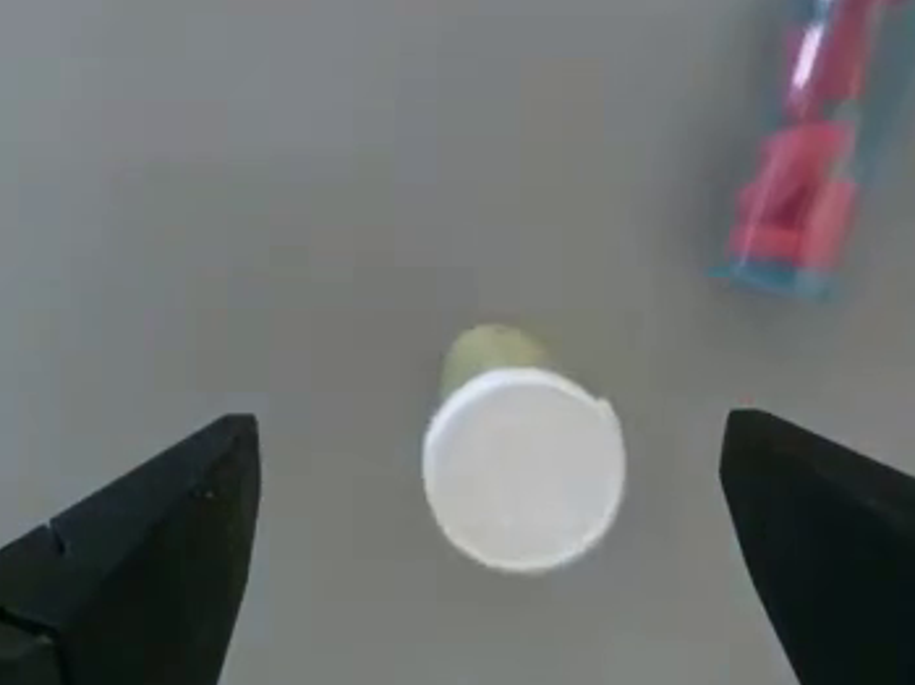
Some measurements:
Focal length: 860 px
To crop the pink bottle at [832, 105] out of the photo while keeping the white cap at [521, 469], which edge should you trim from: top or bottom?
top
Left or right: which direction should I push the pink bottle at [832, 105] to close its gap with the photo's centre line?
left
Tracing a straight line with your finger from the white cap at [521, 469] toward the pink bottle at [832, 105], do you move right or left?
right
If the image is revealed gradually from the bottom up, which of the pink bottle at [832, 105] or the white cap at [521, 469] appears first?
the white cap
